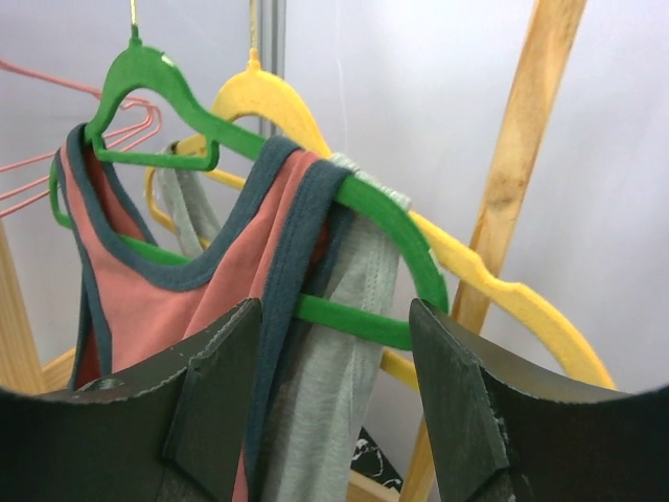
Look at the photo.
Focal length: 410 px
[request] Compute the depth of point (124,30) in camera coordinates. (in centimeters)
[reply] That's 51.4 centimeters.
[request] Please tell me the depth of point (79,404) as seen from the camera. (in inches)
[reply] I'd estimate 1.8 inches.
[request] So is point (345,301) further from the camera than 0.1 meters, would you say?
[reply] Yes.
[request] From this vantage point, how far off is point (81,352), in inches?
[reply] Looks like 13.4 inches.
